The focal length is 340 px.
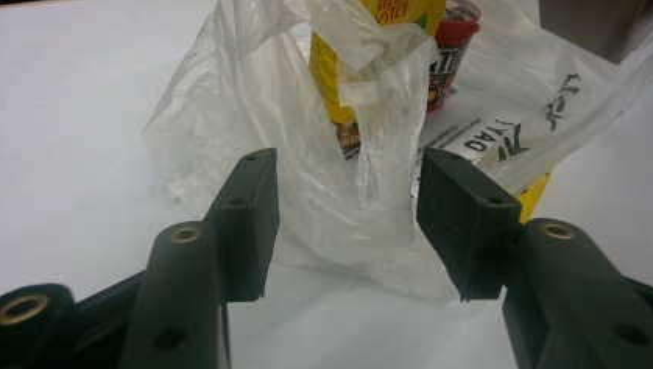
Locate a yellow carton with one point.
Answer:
(332, 69)

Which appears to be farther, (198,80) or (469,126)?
(469,126)

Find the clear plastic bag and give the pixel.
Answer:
[254,115]

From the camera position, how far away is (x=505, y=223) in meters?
0.076

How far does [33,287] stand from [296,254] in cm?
11.5

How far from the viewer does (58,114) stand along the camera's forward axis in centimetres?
22.4

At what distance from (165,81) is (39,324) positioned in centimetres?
24.7

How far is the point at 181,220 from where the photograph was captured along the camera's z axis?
0.585 ft

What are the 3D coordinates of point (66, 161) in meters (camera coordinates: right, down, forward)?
(-0.154, -0.014, 0.198)

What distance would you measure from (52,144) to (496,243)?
247mm

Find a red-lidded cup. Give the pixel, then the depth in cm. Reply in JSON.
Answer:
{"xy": [452, 45], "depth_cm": 22.6}

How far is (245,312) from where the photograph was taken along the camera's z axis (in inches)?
5.87

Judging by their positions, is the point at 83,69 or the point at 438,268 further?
the point at 83,69

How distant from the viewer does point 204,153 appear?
0.192 meters

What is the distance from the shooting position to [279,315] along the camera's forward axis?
15.0 cm

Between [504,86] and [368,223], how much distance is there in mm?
239

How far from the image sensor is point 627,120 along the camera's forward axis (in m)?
0.301

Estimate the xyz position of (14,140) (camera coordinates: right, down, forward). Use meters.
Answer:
(-0.190, -0.027, 0.203)

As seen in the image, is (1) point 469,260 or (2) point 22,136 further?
(2) point 22,136

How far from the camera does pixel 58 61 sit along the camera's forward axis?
0.871 feet
